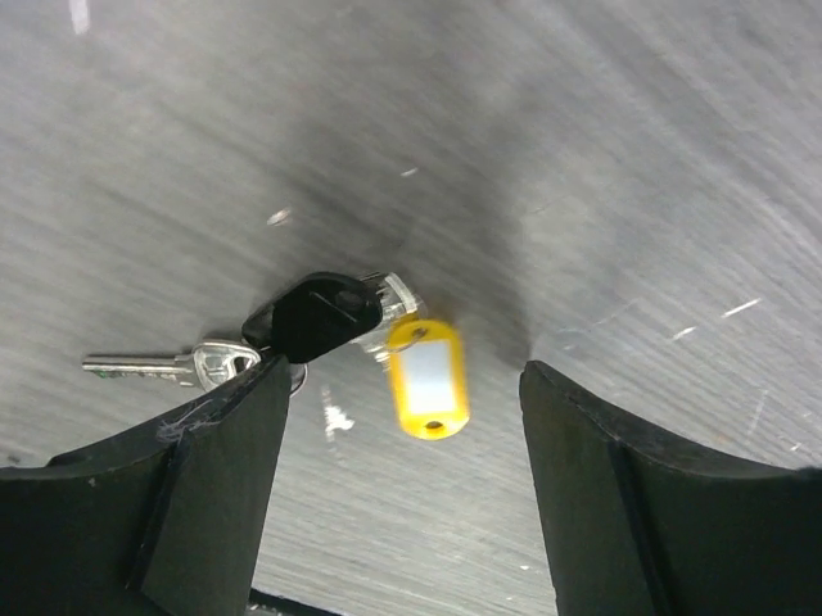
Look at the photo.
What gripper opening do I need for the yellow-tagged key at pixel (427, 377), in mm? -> Roughly 22 millimetres.
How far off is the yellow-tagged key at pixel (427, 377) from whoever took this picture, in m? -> I'd say 0.15 metres.
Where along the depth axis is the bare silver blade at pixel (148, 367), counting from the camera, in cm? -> It's about 15 centimetres away.
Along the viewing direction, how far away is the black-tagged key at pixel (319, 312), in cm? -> I'd say 14 centimetres.
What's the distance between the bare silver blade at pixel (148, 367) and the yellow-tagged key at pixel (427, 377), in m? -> Roughly 0.08 metres.
